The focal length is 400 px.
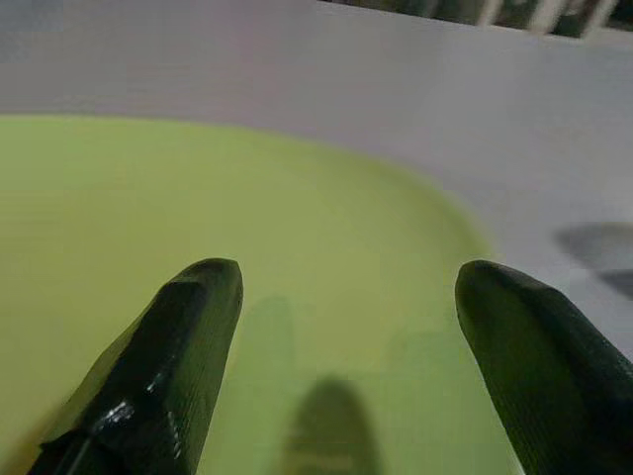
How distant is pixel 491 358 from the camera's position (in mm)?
86

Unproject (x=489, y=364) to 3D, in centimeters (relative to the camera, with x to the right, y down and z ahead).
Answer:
(3.6, 2.8, 8.7)

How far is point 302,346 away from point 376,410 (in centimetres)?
2.5

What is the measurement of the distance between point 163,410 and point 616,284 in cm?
16.5

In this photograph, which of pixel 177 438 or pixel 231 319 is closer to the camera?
pixel 177 438

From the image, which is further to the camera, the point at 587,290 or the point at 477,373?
the point at 587,290

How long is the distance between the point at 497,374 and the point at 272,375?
5.3 centimetres

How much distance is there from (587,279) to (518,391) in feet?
0.330

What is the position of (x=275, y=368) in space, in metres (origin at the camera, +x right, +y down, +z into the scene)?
(-0.012, 0.034, 0.104)

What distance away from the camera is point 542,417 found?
68 millimetres

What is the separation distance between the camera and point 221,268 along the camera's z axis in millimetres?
93

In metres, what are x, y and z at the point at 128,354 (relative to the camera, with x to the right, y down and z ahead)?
(-0.030, 0.018, 0.062)

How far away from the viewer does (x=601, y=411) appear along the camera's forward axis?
0.057 metres

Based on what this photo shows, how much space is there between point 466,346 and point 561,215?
0.354ft

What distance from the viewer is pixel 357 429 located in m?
0.096

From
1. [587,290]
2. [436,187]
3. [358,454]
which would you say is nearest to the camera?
[358,454]

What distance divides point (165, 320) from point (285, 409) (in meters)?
0.043

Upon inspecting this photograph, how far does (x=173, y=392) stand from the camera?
0.200ft

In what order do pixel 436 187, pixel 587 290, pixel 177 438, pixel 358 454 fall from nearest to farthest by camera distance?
pixel 177 438, pixel 358 454, pixel 587 290, pixel 436 187

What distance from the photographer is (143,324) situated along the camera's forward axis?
6.8cm

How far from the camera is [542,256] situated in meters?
0.157

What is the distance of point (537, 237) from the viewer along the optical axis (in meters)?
0.166
